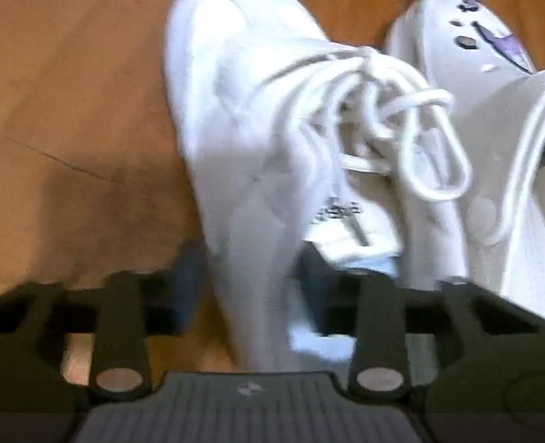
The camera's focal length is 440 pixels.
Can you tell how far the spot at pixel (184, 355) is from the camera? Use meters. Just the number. 0.185
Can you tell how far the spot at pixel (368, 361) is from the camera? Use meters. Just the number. 0.069
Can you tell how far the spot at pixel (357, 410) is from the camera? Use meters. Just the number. 0.059
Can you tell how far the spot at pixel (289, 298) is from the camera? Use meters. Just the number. 0.130
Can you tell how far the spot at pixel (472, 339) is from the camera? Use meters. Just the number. 0.072
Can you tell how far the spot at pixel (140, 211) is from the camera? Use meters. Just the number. 0.206
